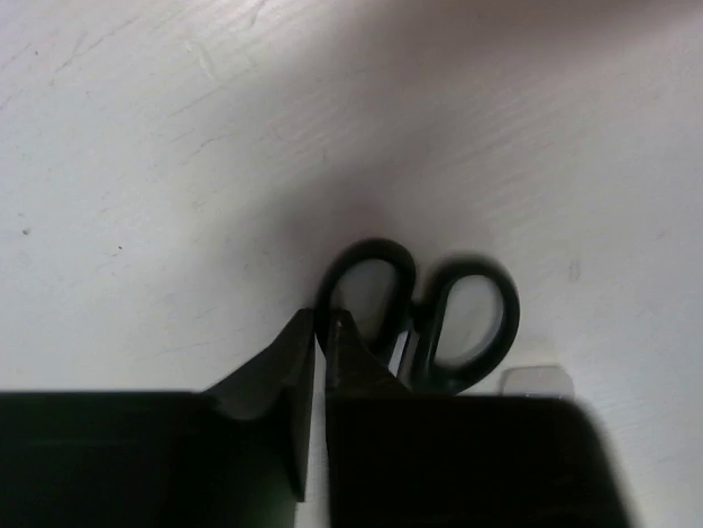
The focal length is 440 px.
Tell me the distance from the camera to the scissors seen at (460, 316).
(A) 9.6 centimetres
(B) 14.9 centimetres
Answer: B
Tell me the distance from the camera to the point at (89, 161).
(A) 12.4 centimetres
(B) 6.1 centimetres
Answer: A
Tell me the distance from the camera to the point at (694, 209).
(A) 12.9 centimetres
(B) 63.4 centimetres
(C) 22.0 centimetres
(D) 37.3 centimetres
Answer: A
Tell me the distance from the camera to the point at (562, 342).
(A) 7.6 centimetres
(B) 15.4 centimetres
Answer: B
